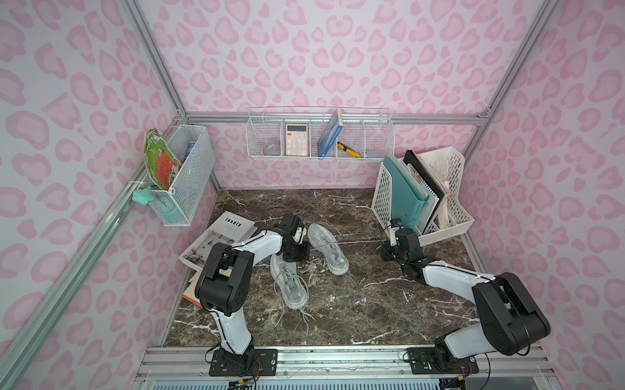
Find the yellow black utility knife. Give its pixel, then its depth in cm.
(351, 151), 99.1 cm
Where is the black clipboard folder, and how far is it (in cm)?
(410, 158), 91.0 cm
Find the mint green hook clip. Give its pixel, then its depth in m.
(143, 196), 0.639 m
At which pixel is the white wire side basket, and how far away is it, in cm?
(178, 206), 74.5 cm
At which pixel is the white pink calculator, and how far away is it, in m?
(296, 135), 0.964 m
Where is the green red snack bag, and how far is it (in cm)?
(161, 163), 76.6 cm
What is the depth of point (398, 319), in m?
0.83
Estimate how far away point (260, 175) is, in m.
1.21
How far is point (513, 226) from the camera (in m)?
0.88
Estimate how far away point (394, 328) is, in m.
0.81
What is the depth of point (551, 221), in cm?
74.2
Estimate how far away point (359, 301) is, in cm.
87.1
